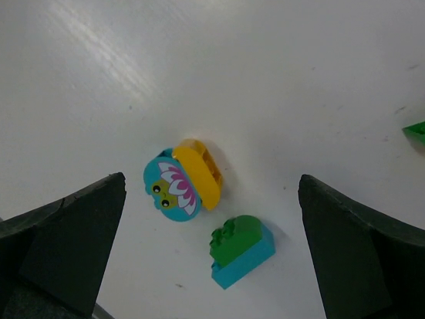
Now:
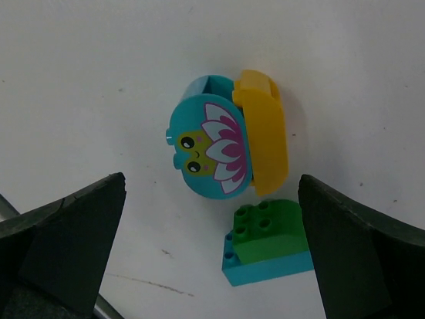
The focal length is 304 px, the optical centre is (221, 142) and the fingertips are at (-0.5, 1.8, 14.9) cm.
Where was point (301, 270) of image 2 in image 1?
[267, 257]
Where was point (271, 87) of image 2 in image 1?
[195, 144]
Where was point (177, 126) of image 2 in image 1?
[148, 181]
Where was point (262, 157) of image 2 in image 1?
[200, 184]
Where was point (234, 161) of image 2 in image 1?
[186, 191]
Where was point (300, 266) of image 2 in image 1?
[264, 253]
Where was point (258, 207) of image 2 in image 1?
[222, 225]
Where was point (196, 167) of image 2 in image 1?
[166, 203]
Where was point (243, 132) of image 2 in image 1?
[184, 173]
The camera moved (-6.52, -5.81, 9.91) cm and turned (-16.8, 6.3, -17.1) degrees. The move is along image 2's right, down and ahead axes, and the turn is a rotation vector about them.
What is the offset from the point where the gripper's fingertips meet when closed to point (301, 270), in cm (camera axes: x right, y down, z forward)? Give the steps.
Same point in image 1: (267, 257)
Lens distortion: small
Corrected for the turn = (267, 257) rotated by (16.8, -6.3, 17.1) degrees = (211, 167)
Shift in y = 167 − 270 = -103 px
Pixels from centre = 167 − 142 = 25 px
Depth = (focal length × move down − pixels from centre × move ahead) / shift = (304 × (-5.81) − 25 × 9.91) / (-103) = (-1766.24 − 247.75) / (-103) = -2013.99 / (-103) = 19.6 cm
Right of the camera = (x − centre x) × depth / focal length = (301 − 221) × 19.6 / 304 = 5.2 cm
Down from the camera = (y − centre y) × depth / focal length = (270 − 142) × 19.6 / 304 = 8.3 cm
Offset = (right, down, depth) − fingertips = (5.2, 8.3, 19.6) − (-0.5, 1.8, 14.9) = (5.7, 6.5, 4.7) cm
Is that point where the fingertips would close? no
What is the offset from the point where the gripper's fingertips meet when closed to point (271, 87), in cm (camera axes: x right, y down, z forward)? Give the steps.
Same point in image 1: (195, 144)
Lens distortion: small
Corrected for the turn = (195, 144) rotated by (16.8, -6.3, 17.1) degrees = (174, 39)
Shift in x = 174 − 271 = -97 px
Pixels from centre = 174 − 221 = -47 px
Depth = (focal length × move right − pixels from centre × move ahead) / shift = (304 × (-6.52) − (-47) × 9.91) / (-97) = (-1982.08 − (-465.77)) / (-97) = -1516.31 / (-97) = 15.6 cm
Right of the camera = (x − centre x) × depth / focal length = (271 − 221) × 15.6 / 304 = 2.6 cm
Down from the camera = (y − centre y) × depth / focal length = (87 − 142) × 15.6 / 304 = -2.8 cm
Offset = (right, down, depth) − fingertips = (2.6, -2.8, 15.6) − (-0.5, 1.8, 14.9) = (3.1, -4.6, 0.7) cm
Is that point where the fingertips would close? no
